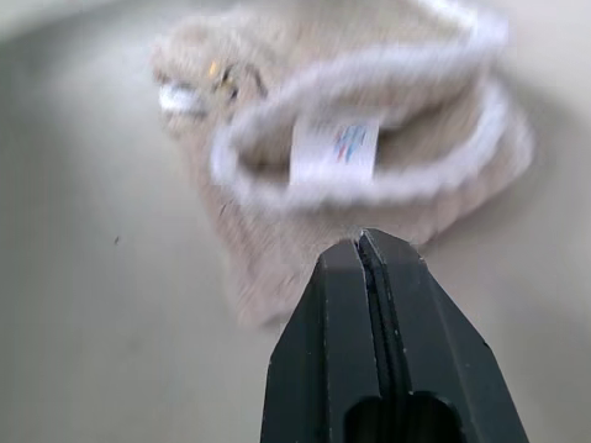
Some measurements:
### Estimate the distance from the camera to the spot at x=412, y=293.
3 in

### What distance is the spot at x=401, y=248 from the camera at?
3 in

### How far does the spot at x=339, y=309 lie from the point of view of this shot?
3 in

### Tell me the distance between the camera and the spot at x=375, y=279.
3 in

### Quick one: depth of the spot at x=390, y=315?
3 in

